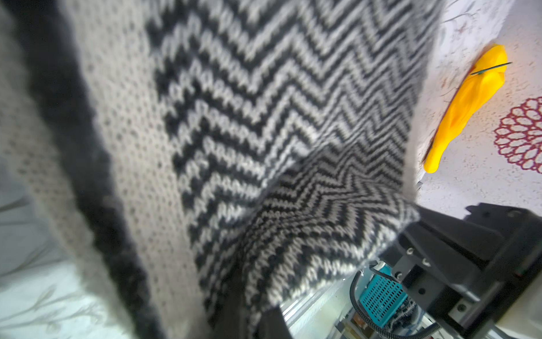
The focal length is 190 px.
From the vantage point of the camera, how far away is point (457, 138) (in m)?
0.582

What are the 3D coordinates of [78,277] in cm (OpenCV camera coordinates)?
(-7.8, 4.1, 7.3)

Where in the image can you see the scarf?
(262,116)

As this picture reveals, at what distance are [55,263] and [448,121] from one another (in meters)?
0.558

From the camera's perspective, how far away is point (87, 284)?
76 mm

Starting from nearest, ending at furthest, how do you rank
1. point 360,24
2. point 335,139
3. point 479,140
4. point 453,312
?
point 360,24 → point 335,139 → point 453,312 → point 479,140

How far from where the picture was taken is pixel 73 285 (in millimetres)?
73

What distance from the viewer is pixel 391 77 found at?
116 millimetres

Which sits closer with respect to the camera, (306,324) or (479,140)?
(306,324)

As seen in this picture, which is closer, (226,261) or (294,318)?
(294,318)

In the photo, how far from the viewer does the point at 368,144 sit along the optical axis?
5.21 inches

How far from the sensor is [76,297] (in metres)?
0.076

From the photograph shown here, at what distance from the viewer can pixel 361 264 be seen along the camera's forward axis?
101mm

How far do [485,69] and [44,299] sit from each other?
0.576 m

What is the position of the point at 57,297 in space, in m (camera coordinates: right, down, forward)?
(-0.085, 0.048, 0.071)

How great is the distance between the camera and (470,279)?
0.148 metres

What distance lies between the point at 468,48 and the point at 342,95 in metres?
0.293
